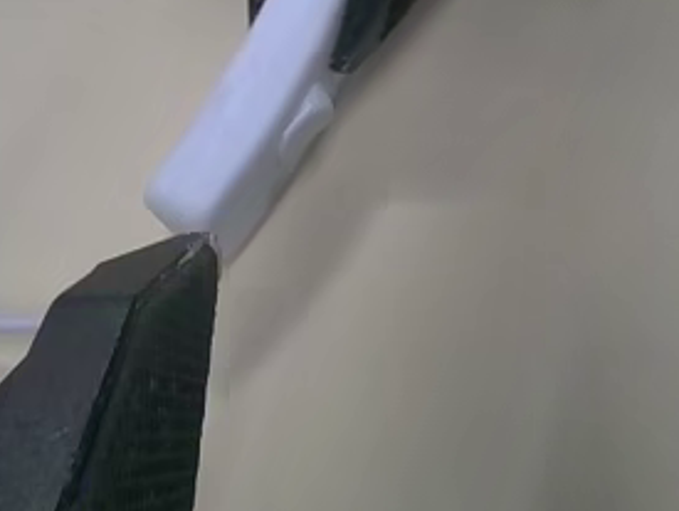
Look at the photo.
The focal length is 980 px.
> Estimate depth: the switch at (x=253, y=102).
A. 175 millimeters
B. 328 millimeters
A
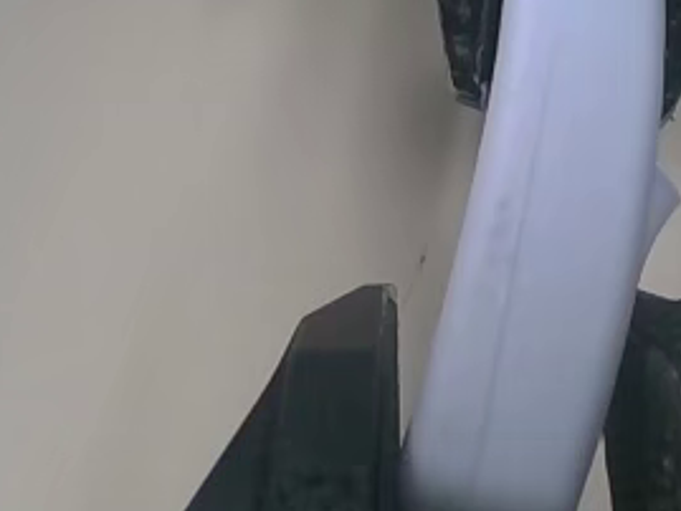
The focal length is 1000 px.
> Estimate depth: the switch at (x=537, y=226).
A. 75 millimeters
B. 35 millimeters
A
